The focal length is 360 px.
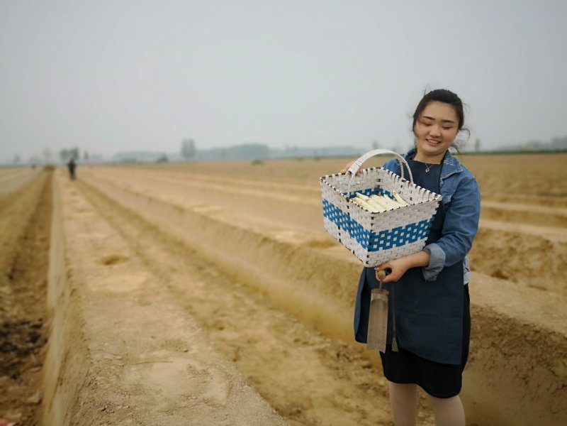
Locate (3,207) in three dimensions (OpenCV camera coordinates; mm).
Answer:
(-11210, -213, 14602)

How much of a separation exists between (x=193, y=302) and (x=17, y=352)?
1895 mm

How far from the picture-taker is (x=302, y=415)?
267 centimetres

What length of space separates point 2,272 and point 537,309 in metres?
7.68

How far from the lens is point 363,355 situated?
352 centimetres

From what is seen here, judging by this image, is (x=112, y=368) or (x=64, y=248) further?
(x=64, y=248)

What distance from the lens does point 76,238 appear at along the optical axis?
641cm

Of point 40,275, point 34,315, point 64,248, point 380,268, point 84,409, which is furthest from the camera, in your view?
point 40,275

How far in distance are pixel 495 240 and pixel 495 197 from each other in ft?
16.3

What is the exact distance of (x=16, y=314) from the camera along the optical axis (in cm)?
478

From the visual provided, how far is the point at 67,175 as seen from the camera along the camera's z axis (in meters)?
37.4

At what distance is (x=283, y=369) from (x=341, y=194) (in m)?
2.24

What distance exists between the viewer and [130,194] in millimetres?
14602

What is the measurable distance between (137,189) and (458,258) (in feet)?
50.1

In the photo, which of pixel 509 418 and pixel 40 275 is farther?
pixel 40 275

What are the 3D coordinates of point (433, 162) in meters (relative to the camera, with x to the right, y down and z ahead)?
(0.70, -0.23, 1.70)

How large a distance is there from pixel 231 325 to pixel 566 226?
6713mm

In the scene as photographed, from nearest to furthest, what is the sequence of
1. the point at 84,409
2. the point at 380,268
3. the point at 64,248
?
the point at 380,268
the point at 84,409
the point at 64,248

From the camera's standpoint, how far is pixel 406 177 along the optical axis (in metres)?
1.77

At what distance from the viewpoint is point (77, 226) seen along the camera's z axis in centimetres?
761

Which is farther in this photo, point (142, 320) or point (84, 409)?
point (142, 320)

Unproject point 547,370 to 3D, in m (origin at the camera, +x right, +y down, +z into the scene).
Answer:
(1.74, 1.04, 2.40)

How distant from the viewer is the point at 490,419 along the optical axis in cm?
254
